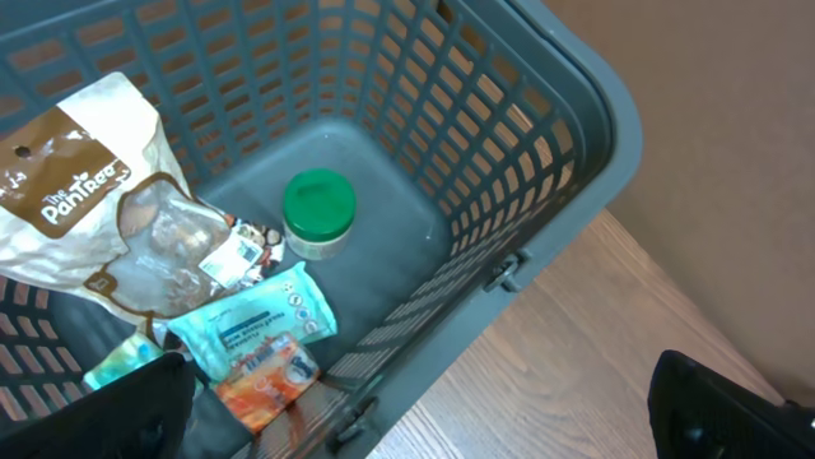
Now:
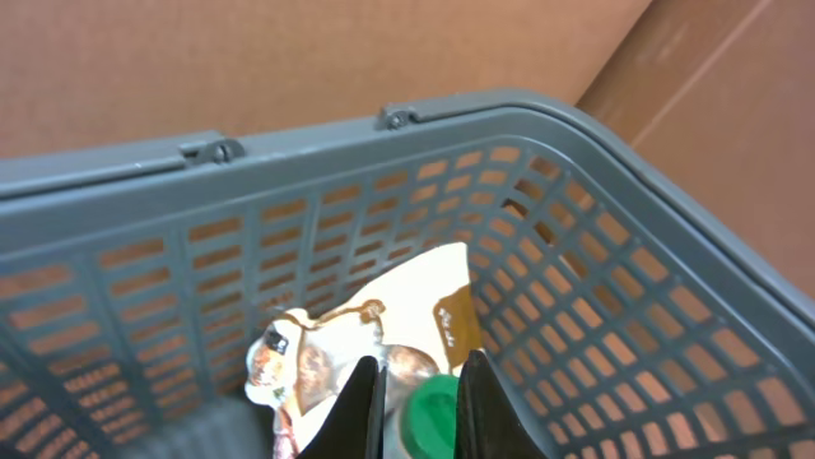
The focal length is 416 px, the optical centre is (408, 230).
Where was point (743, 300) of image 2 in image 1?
[537, 54]
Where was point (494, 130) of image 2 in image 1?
out of view
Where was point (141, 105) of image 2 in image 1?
out of view
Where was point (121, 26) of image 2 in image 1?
out of view
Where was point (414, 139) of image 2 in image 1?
out of view
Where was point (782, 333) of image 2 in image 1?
[562, 78]
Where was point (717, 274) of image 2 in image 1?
[519, 33]
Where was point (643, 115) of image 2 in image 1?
out of view
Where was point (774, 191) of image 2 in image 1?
out of view
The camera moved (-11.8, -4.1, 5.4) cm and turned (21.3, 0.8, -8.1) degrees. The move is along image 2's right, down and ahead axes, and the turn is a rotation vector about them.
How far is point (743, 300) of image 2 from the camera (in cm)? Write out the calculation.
In image 1: (537, 54)
Lens distortion: small
Corrected for the turn = (537, 54) rotated by (-21.3, -0.8, 8.1) degrees = (533, 236)
Parallax in x = 533 - 743 = -210 px
Pixels from centre = 533 - 408 = 125 px
Depth = (focal length · move right - pixels from centre · move ahead) / parallax = (416 · (-11.8) - 125 · 5.4) / (-210) = (-4908.8 - 675) / (-210) = -5583.8 / (-210) = 26.6 cm
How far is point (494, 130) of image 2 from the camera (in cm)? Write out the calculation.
In image 1: out of view, so can't triangulate
Depth by eye ≈ 29.6 cm
